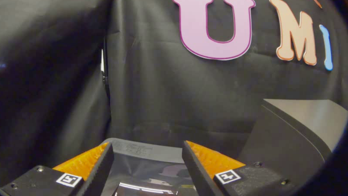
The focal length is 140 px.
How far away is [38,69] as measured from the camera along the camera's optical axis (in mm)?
202

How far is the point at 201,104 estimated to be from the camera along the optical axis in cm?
45.7

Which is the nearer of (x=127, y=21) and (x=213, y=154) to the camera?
(x=213, y=154)

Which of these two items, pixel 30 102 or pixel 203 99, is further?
pixel 203 99

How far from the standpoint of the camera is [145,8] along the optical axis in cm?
37.6

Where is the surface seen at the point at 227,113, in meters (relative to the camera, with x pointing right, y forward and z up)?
(0.185, 0.461, -0.064)

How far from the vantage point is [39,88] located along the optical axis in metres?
0.216

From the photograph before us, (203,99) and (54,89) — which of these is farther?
(203,99)

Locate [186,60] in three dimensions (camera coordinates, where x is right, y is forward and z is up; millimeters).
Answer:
(40, 430, 133)

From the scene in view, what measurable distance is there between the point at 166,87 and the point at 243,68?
26.5 centimetres

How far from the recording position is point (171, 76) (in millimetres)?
442

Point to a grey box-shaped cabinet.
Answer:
[298, 129]

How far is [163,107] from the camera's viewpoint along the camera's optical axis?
48.1cm

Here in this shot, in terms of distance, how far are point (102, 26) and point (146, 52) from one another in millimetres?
175

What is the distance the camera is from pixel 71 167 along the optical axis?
3.08 inches

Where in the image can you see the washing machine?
(134, 150)

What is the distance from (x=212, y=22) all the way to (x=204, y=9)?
0.055 metres

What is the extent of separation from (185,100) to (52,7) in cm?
48.9

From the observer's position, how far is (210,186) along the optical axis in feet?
0.249
